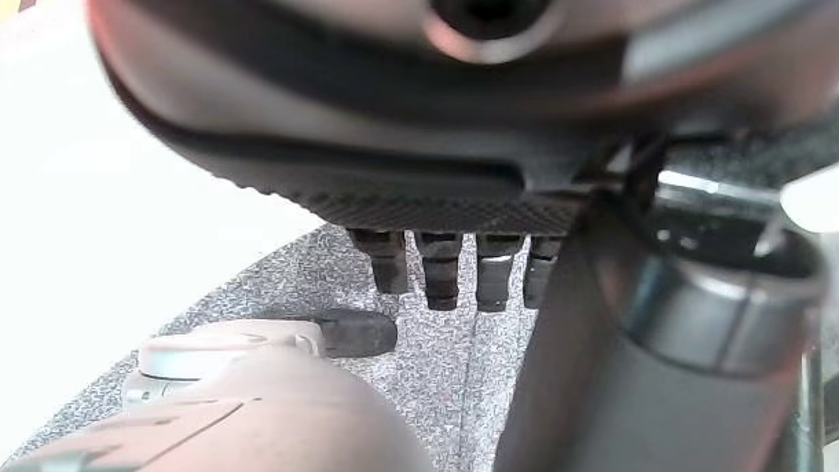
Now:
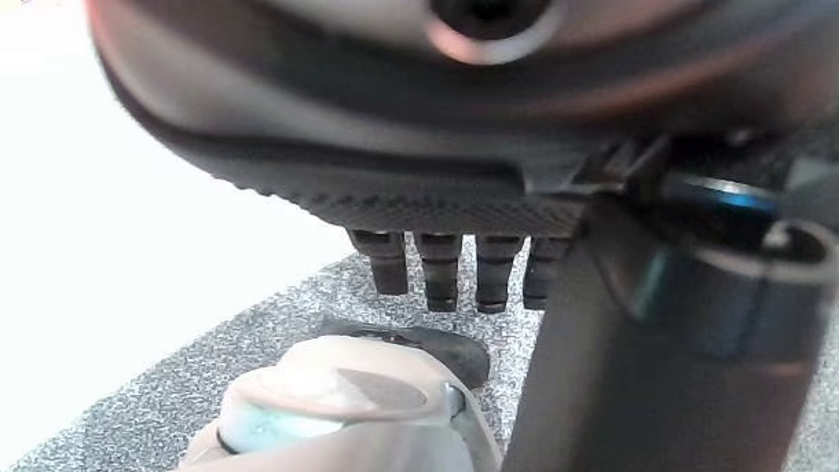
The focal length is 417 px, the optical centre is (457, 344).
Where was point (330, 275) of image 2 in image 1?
[253, 275]
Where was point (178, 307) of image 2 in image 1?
[121, 317]
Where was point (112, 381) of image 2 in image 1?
[74, 386]
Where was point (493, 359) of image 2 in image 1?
[403, 329]
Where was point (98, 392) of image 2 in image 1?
[64, 397]
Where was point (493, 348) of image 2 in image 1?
[402, 320]
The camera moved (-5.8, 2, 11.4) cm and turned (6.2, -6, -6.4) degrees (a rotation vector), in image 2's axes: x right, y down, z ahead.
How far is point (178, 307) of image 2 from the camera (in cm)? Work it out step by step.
In image 1: (121, 317)
Lens distortion: small
With the camera's turn undone = (121, 317) rotated by (-6.2, 6, 6.4) degrees = (191, 330)
Parallax in y = 330 - 307 = 23 px
Pixels from centre = 330 - 344 = -14 px
Depth = (focal length * move down - pixels from centre * move ahead) / parallax = (417 * 2 - (-14) * 11.4) / 23 = (834 - (-159.6)) / 23 = 993.6 / 23 = 43.2 cm
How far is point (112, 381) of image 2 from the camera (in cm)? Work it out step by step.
In image 1: (74, 386)
Lens distortion: small
With the camera's turn undone = (74, 386) rotated by (-6.2, 6, 6.4) degrees = (140, 389)
Parallax in x = 140 - 112 = 28 px
Pixels from centre = 140 - 457 = -317 px
Depth = (focal length * move right - pixels from centre * move ahead) / parallax = (417 * (-5.8) - (-317) * 11.4) / 28 = (-2418.6 - (-3613.8)) / 28 = 1195.2 / 28 = 42.7 cm
